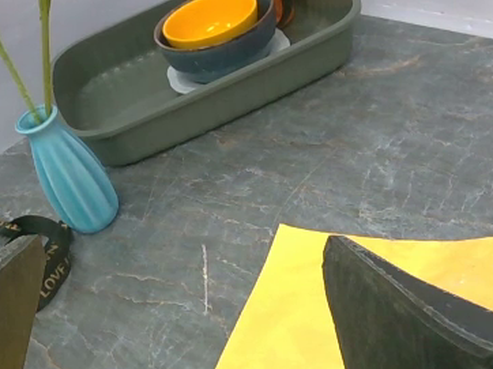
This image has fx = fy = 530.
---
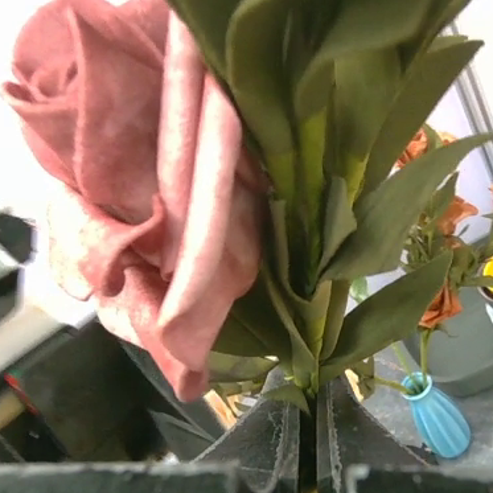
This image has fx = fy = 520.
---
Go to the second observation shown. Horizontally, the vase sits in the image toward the right.
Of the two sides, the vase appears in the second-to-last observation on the left.
